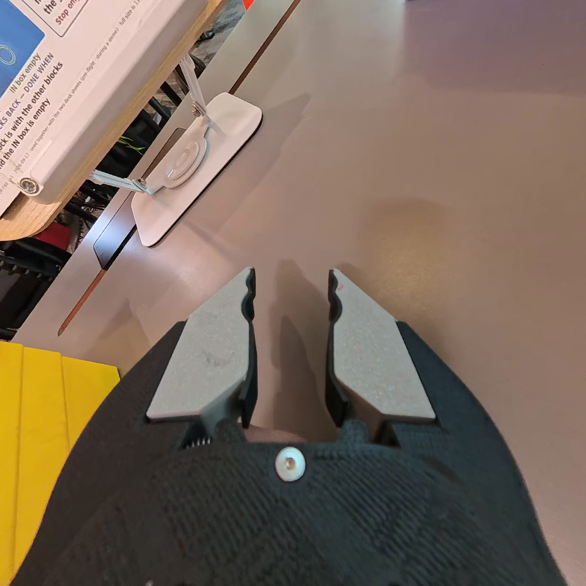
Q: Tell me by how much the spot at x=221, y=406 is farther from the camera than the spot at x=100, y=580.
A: 2.9 centimeters
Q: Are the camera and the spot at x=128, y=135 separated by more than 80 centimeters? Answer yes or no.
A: yes
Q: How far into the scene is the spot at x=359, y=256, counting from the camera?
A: 16.5 centimeters
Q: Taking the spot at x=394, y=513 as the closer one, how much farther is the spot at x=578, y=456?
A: 4.7 centimeters
